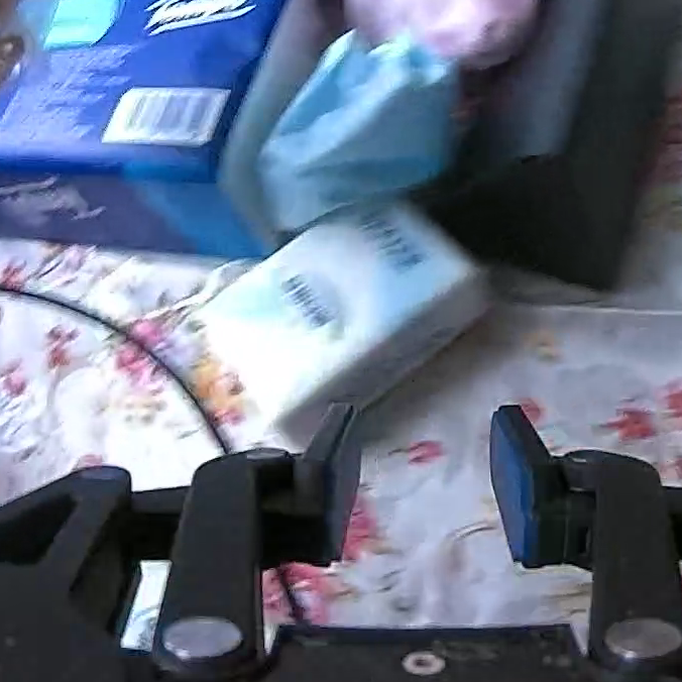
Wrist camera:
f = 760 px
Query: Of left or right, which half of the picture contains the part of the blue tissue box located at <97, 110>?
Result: Left.
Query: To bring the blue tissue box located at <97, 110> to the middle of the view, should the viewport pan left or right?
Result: Left.
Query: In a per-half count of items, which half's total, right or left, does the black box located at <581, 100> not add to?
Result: Left.
